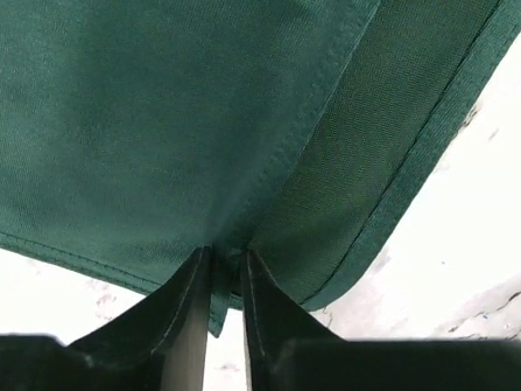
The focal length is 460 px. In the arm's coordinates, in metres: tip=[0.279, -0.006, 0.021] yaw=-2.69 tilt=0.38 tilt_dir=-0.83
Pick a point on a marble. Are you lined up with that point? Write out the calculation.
Marble: at (500, 251)
Where the gripper would land: (226, 256)
Offset right in the image ≈ 0.089 m
Offset up in the image ≈ 0.001 m
Image right, in the arm's axes = (cos(yaw), sin(yaw)) = (cos(-2.69), sin(-2.69)) = (-0.900, -0.436)
Image up, in the arm's axes = (-sin(yaw), cos(yaw)) = (0.436, -0.900)
Move = offset right × image right + offset up × image up = 0.089 × (-0.900, -0.436) + 0.001 × (0.436, -0.900) = (-0.080, -0.040) m
Goal = tip + move = (0.279, -0.006) + (-0.080, -0.040) = (0.199, -0.046) m
Length of the move = √((-0.080)² + (-0.040)²) = 0.089 m
Lined up (within 0.02 m)? 0.089 ≥ 0.02, so no
